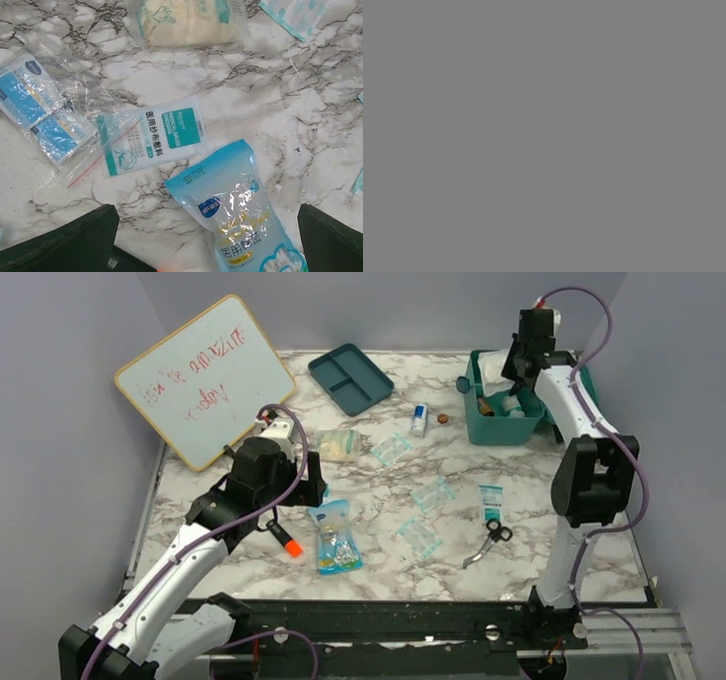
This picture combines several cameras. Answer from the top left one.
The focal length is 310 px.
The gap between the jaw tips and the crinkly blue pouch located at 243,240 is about 148 mm.
